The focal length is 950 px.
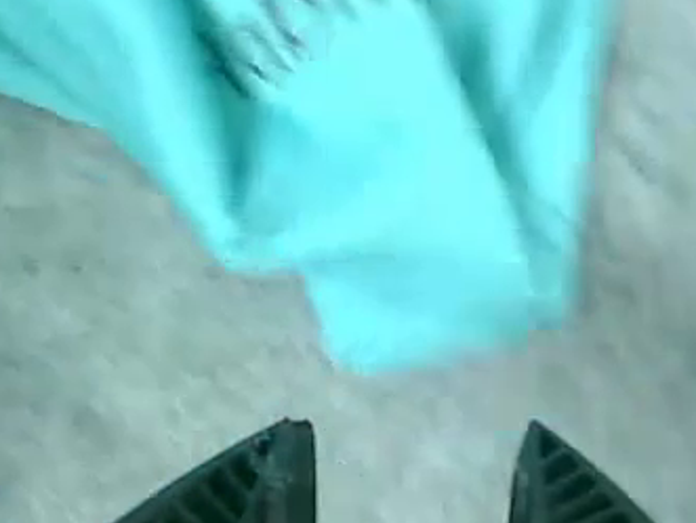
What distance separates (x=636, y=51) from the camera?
211 millimetres

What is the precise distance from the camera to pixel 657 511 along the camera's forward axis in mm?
233

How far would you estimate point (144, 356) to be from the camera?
0.727 ft

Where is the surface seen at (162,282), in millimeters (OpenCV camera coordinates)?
(-42, 5, 218)

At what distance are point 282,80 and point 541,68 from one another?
0.057 m

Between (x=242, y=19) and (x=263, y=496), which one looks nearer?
(x=263, y=496)

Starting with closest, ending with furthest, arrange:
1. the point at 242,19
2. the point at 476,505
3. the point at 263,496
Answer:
1. the point at 263,496
2. the point at 242,19
3. the point at 476,505

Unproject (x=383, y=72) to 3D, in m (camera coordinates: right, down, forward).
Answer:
(0.008, -0.040, 0.204)

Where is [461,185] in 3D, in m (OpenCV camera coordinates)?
(0.025, -0.017, 0.208)

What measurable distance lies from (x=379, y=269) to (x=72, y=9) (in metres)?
0.084

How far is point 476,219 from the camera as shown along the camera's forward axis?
211 millimetres

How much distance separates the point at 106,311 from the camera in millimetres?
219

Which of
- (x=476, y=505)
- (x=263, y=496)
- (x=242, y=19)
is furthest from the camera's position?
(x=476, y=505)

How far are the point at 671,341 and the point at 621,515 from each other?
0.126 meters

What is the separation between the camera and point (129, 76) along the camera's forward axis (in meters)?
0.199

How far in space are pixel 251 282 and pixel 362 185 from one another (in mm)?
35

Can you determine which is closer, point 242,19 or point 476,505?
point 242,19

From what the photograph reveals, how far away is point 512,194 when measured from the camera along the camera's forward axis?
214 millimetres

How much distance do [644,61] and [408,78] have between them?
54 mm

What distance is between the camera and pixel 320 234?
8.31 inches

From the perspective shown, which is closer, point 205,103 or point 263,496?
point 263,496

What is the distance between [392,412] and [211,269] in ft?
0.180

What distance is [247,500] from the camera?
114 millimetres
